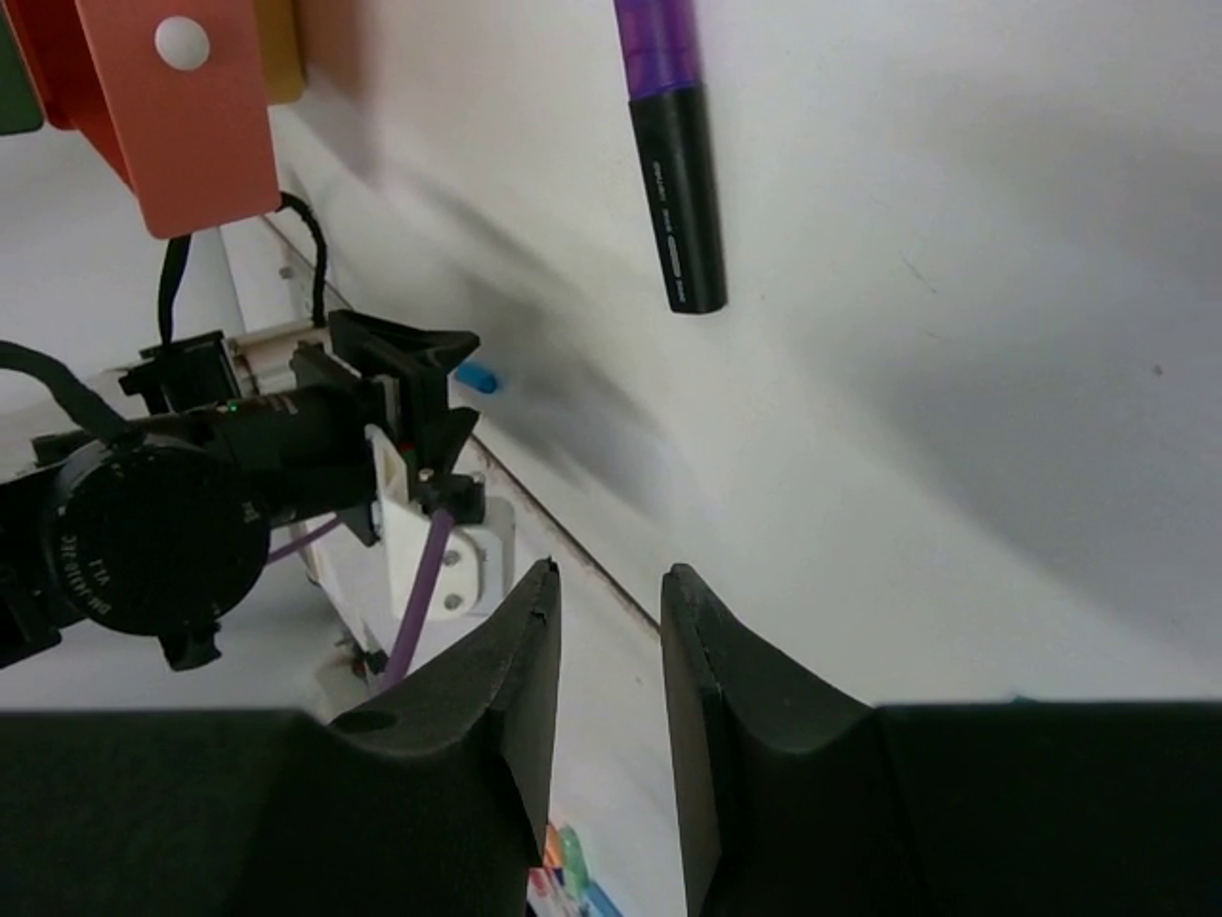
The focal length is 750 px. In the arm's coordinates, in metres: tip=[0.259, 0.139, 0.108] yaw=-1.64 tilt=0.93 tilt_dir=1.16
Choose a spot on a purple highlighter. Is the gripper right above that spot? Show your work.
Purple highlighter: at (669, 109)
Going straight down, the gripper lands at: (946, 396)
Error right in the image ≈ -0.105 m
Error up in the image ≈ 0.064 m
Image right, in the arm's axes = (cos(yaw), sin(yaw)) = (cos(-1.64), sin(-1.64)) = (-0.069, -0.998)
Image up, in the arm's axes = (-sin(yaw), cos(yaw)) = (0.998, -0.069)
Move = error right · image right + error up · image up = -0.105 · (-0.069, -0.998) + 0.064 · (0.998, -0.069) = (0.071, 0.100) m
Goal = tip + move = (0.259, 0.139) + (0.071, 0.100) = (0.330, 0.239) m
Distance to move = √(0.071² + 0.100²) = 0.123 m
Lined up (within 0.02 m)? 0.123 ≥ 0.02, so no
